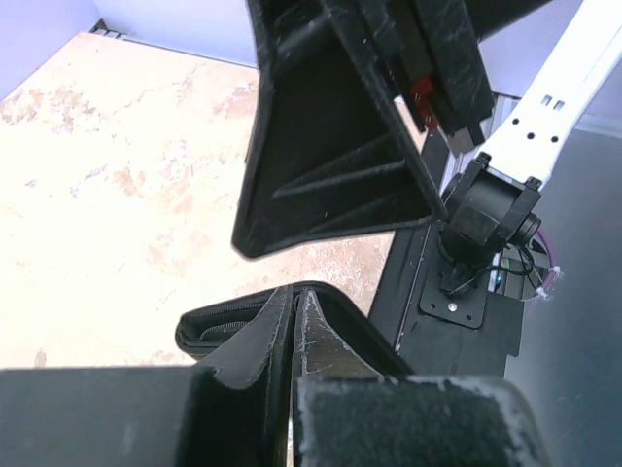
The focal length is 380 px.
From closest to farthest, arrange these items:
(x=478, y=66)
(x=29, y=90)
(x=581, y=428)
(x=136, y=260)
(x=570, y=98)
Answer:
(x=478, y=66) < (x=570, y=98) < (x=581, y=428) < (x=136, y=260) < (x=29, y=90)

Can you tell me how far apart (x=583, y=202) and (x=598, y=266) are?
9.3cm

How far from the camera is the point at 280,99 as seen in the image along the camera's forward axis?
0.342 feet

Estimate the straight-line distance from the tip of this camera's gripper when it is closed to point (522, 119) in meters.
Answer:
0.288

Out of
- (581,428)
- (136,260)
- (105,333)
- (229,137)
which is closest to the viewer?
(581,428)

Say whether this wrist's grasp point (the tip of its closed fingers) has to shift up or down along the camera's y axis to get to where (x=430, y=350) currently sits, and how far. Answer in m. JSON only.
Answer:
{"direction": "down", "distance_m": 0.100}

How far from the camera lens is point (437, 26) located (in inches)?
3.70

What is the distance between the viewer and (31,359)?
1.396 feet

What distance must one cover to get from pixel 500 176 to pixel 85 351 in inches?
18.73

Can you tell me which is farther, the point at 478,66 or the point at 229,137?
the point at 229,137

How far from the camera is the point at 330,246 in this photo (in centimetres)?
48.5

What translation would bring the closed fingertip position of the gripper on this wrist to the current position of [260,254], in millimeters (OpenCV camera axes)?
(-14, -17, 0)

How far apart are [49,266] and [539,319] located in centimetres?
60.2

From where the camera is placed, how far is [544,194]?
19.92 inches

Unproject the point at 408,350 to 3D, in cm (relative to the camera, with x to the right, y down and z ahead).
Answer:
(10.1, 12.6, 41.6)

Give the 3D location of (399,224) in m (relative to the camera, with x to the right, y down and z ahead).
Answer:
(0.027, -0.004, 0.125)

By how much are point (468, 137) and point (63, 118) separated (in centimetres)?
70.6

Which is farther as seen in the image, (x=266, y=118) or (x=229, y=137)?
(x=229, y=137)

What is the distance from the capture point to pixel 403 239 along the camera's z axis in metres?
0.490

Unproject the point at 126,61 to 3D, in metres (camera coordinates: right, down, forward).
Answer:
(-0.350, -0.321, 0.689)

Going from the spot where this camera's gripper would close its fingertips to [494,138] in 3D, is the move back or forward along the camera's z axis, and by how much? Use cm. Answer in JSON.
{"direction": "forward", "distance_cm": 19.1}

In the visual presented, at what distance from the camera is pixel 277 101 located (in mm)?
104

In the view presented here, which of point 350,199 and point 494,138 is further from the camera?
point 494,138

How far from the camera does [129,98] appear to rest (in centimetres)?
63.8

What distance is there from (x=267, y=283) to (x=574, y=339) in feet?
1.149

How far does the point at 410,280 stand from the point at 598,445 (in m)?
0.236

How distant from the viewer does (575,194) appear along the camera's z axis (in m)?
0.504
